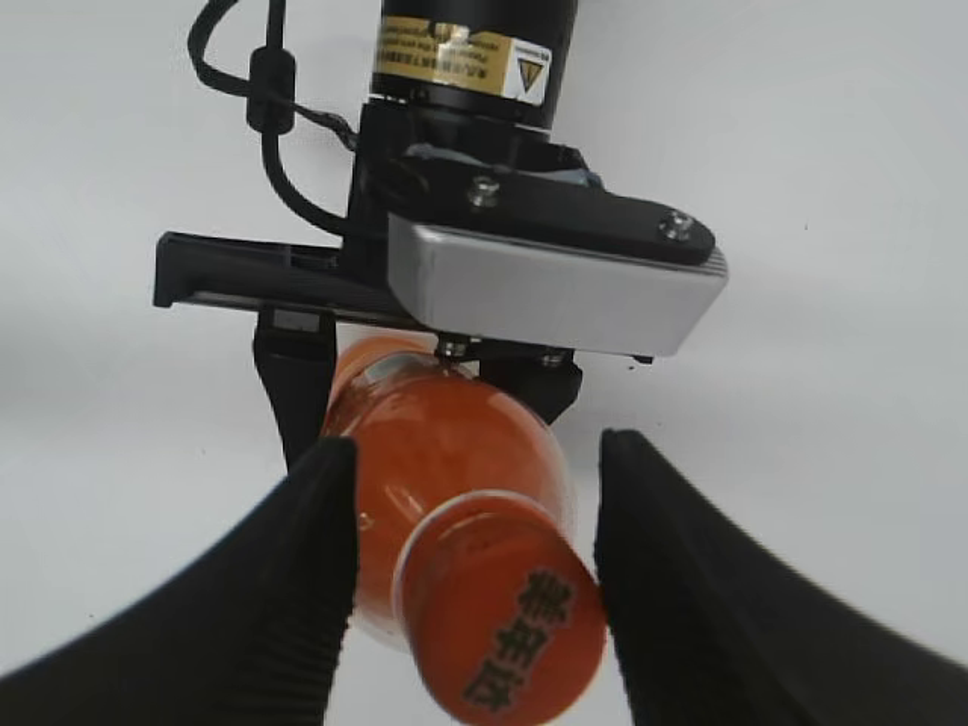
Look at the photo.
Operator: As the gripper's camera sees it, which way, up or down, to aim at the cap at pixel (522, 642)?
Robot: down
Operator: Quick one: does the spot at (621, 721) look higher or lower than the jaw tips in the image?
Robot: lower
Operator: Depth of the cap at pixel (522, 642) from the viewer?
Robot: about 10.7 cm
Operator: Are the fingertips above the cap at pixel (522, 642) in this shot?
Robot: yes
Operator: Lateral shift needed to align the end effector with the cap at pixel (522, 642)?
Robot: 0.6 cm right
